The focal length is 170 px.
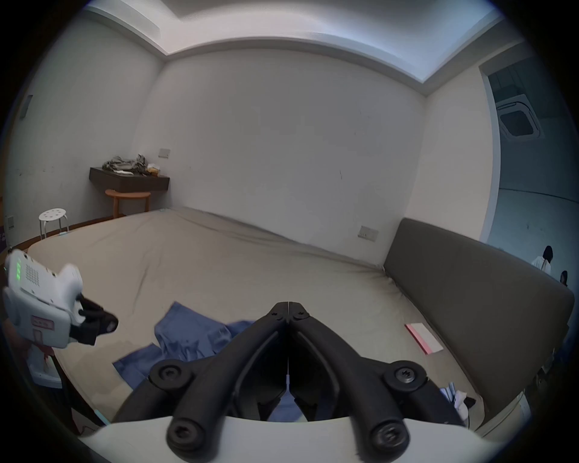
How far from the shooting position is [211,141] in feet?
4.41

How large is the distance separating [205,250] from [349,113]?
1514 millimetres

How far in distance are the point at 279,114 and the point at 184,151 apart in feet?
3.27

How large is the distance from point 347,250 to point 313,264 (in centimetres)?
51.3

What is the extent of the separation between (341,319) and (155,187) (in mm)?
1831

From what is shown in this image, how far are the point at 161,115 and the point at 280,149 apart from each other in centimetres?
154.6

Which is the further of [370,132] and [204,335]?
[370,132]

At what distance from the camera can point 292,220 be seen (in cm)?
143.4

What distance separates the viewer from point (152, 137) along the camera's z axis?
53.44 inches

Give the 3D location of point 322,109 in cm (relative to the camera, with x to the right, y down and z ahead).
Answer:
(28.3, -103.9, 120.2)

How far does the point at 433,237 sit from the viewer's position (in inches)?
33.18

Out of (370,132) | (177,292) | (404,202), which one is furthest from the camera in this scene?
(404,202)

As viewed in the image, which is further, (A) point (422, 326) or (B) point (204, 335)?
(A) point (422, 326)

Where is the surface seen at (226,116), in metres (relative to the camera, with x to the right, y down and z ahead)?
(-0.578, -1.064, 1.280)

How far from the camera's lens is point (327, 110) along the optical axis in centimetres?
119.9

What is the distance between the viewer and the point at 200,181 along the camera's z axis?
1.44m

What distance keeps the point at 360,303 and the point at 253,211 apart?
1098 millimetres

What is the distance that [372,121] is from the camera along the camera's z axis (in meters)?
1.18

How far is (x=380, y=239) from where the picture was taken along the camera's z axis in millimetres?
1391

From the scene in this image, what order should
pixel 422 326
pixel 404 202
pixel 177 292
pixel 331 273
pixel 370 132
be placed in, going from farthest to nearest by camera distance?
pixel 404 202
pixel 370 132
pixel 331 273
pixel 422 326
pixel 177 292

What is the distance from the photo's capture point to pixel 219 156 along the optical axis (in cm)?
137.0

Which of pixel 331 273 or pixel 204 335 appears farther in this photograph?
pixel 331 273

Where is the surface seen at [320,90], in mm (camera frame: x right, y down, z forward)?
(271, -1241, 1158)
